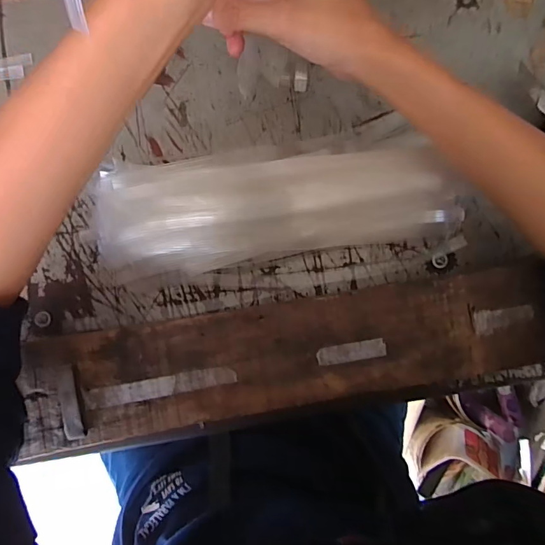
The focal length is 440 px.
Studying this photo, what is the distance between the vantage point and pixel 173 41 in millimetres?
176

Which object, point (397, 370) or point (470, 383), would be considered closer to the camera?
point (397, 370)

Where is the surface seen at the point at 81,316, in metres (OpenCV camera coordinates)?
(-0.139, 0.032, 0.318)

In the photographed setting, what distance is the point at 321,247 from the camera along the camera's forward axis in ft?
1.083

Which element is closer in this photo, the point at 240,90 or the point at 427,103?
the point at 427,103

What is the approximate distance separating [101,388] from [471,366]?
23.5 cm

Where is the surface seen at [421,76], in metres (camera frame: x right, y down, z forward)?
(0.086, -0.113, 0.252)

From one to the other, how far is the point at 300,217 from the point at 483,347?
0.154 m

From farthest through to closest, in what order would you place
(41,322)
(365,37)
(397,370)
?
(41,322)
(397,370)
(365,37)

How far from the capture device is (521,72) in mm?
331

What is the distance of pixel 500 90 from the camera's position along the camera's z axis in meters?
0.344

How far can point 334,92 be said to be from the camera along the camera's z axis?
344 millimetres

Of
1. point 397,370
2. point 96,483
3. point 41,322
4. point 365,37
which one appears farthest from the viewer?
point 96,483

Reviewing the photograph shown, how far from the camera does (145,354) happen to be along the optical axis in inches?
10.61

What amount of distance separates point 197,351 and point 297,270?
10.1cm

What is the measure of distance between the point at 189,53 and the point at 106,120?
19.4 centimetres

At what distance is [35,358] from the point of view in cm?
26.5

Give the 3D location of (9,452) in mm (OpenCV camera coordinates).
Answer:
(-123, 85, 204)

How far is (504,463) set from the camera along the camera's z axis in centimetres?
90.6

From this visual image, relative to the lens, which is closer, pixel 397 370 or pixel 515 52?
pixel 397 370

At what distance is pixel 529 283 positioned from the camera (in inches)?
11.09

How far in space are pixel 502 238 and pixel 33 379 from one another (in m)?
0.343

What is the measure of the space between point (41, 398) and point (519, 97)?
399mm
